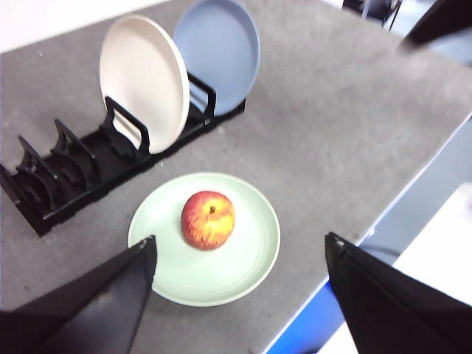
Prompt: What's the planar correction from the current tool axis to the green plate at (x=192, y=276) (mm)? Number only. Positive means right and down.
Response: [-62, 199]

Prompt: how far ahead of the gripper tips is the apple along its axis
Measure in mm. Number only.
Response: 257

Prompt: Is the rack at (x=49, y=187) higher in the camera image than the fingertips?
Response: Yes

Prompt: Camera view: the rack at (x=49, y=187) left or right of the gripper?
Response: left

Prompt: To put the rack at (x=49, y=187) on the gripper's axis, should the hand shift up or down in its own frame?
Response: down

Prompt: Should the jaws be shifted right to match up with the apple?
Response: No

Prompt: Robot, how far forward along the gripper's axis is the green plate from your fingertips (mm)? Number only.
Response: 243

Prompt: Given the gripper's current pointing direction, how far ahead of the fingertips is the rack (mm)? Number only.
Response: 327

